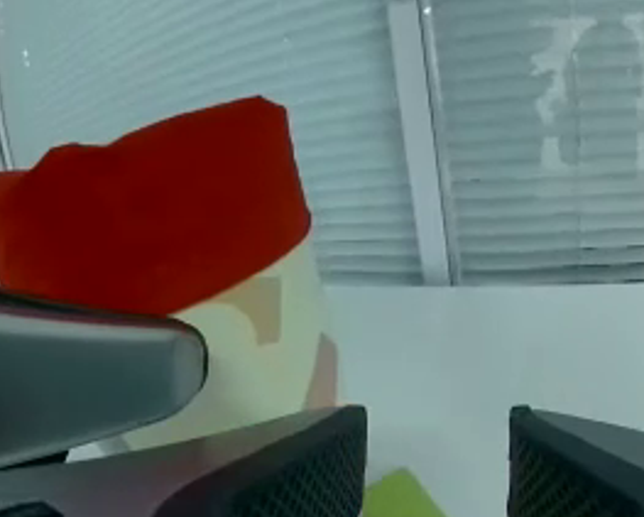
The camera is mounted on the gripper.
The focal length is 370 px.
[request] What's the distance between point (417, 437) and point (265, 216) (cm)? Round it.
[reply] 16 centimetres.
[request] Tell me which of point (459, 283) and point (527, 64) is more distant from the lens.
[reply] Point (459, 283).
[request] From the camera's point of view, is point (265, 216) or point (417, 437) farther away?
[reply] Point (417, 437).
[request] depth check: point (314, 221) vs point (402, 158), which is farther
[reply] Point (314, 221).
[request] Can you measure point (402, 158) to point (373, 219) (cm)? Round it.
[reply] 8 centimetres.
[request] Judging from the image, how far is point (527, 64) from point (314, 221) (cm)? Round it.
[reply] 31 centimetres.
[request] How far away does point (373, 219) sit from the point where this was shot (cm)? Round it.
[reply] 44 centimetres.
